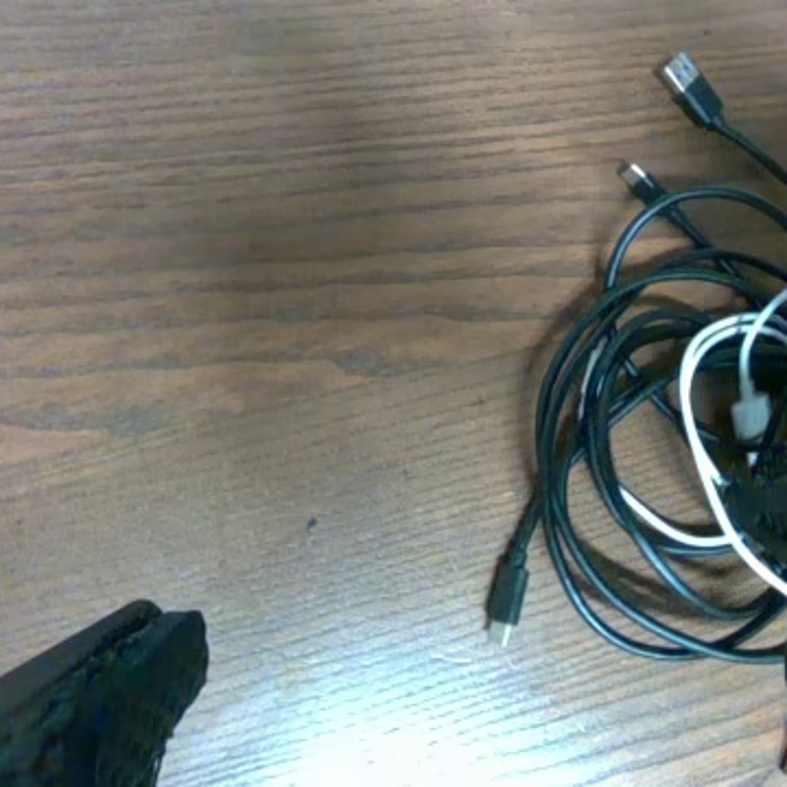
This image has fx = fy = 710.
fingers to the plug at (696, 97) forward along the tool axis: 10.2 inches.
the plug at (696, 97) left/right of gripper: Right.
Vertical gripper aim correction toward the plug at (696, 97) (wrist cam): Up.
